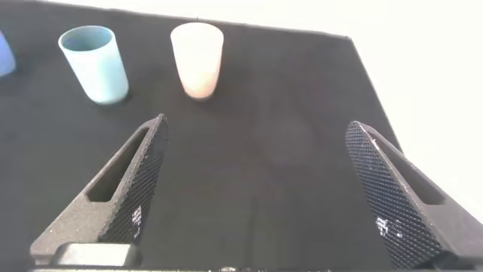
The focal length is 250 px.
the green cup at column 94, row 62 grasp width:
2.7 inches
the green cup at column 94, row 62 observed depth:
13.4 inches
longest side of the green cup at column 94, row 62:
4.7 inches
